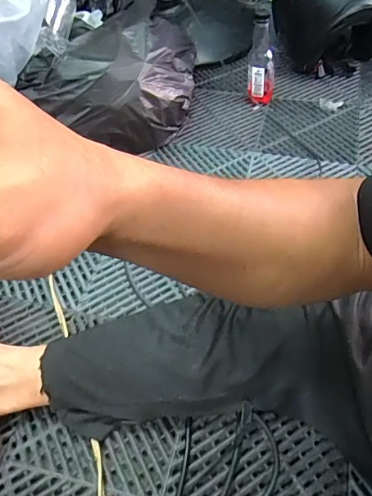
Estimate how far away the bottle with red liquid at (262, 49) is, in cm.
93.4
